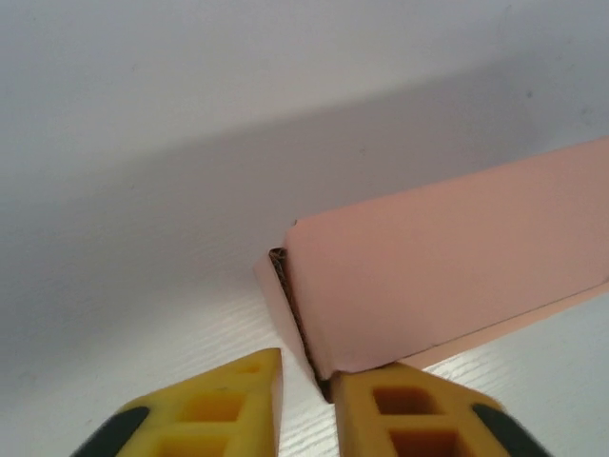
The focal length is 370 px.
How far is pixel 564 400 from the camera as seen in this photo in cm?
21.1

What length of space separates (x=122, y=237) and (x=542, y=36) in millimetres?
283

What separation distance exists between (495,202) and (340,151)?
0.398 feet

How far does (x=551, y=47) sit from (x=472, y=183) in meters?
0.22

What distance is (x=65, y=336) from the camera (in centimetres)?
17.0

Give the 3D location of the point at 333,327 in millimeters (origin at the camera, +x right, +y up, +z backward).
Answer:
(6, -19, -72)

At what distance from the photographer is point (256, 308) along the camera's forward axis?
0.614ft

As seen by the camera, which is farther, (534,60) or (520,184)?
(534,60)

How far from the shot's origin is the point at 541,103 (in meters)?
0.23

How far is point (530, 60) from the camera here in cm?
23.7

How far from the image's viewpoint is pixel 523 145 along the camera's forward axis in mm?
229

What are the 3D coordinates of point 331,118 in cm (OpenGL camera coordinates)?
(1.7, 6.1, -20.7)

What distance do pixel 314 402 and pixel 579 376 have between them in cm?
15.7

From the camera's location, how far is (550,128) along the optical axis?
0.23m

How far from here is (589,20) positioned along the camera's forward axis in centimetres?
24.9

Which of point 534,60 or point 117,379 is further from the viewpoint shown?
point 534,60

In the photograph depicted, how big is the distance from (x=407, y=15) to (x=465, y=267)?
0.20 m

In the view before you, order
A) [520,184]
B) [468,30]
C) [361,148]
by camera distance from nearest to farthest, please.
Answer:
[520,184] → [361,148] → [468,30]

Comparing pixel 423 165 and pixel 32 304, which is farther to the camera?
pixel 423 165

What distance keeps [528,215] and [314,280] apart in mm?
58

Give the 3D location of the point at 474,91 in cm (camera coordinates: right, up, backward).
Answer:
(10.6, 8.3, -22.7)

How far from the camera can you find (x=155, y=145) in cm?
18.8

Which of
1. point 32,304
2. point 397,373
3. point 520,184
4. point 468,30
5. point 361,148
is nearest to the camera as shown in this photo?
point 397,373
